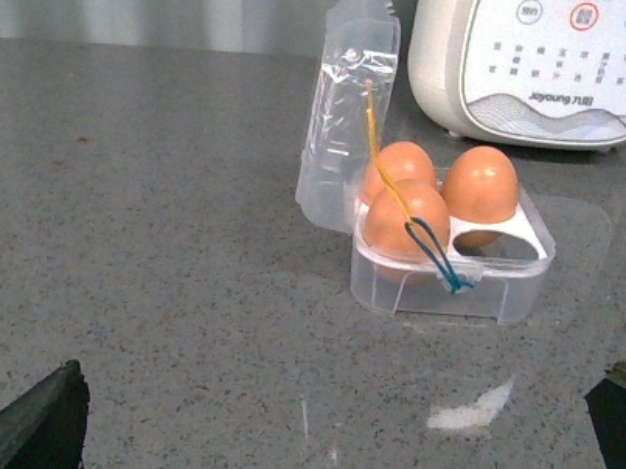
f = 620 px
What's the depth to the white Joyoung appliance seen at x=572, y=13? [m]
0.436
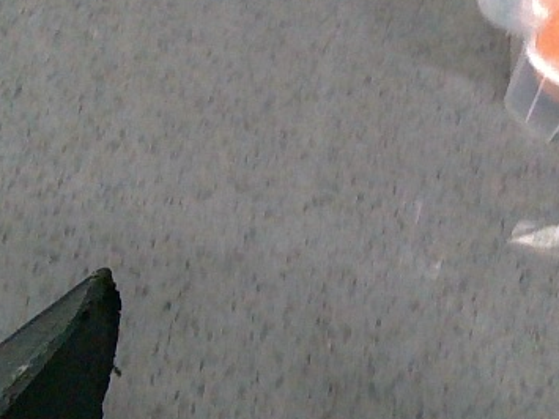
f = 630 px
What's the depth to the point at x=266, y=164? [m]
0.239
